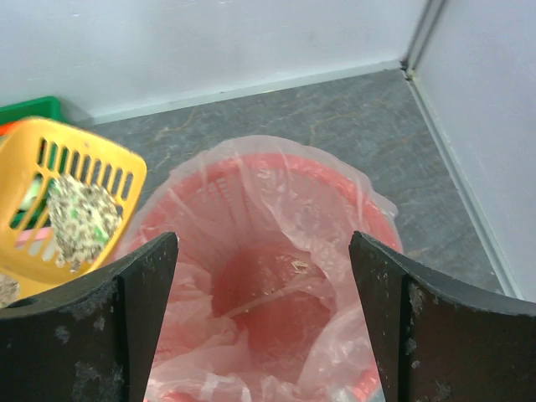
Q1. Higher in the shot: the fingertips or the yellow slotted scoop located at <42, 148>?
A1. the yellow slotted scoop located at <42, 148>

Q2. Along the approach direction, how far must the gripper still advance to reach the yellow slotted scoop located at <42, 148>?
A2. 97 millimetres

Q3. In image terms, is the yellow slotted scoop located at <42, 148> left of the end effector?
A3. yes

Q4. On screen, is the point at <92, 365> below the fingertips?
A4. yes

